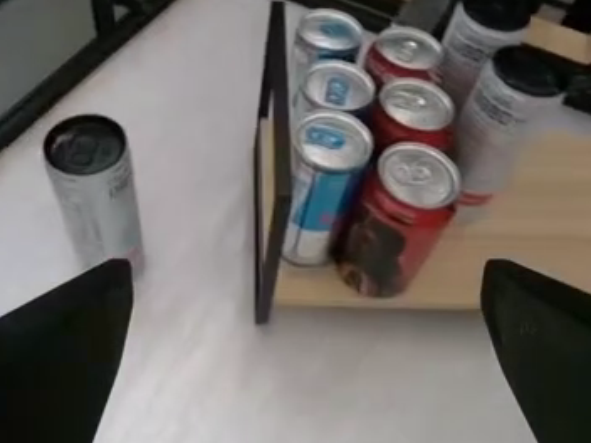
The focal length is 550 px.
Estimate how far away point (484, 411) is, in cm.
42.5
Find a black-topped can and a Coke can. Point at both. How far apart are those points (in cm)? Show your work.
Black-topped can: pixel (86, 145), depth ≈ 35.7 cm
Coke can: pixel (413, 106), depth ≈ 38.9 cm
Offset in the image plane ≈ 22.7 cm
Depth offset = 38.9 - 35.7 = 3.2 cm
Distance = √(offset in the image plane² + depth offset²) = √(22.7² + 3.2²) = 22.9 cm
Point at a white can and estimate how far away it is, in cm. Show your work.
Pixel: (489, 20)
Edge pixels: (442, 76), (510, 0)
Span in pixels = √((510 - 442)² + (76 - 0)²) = 102 px
True span ≈ 7.8 cm
Depth = focal length · true span / span in pixels = 550 · 7.8 / 102 = 42.1 cm
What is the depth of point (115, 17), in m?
0.69
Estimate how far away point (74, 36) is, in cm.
196.3
